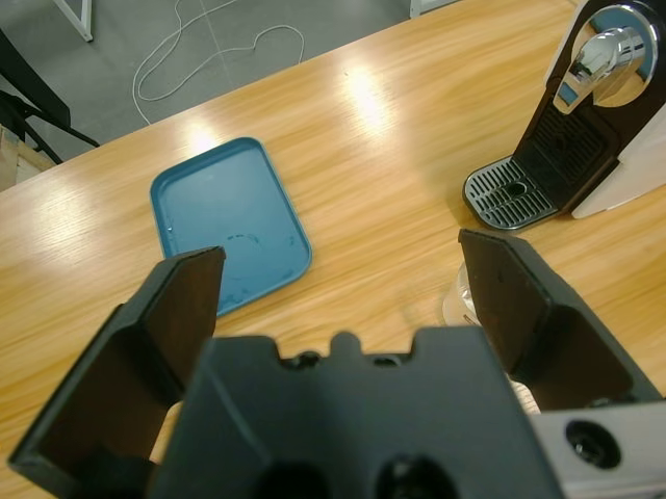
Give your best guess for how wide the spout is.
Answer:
3.5 cm
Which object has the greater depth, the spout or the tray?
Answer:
The tray
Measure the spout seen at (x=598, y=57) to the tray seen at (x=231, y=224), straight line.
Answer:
38.2 cm
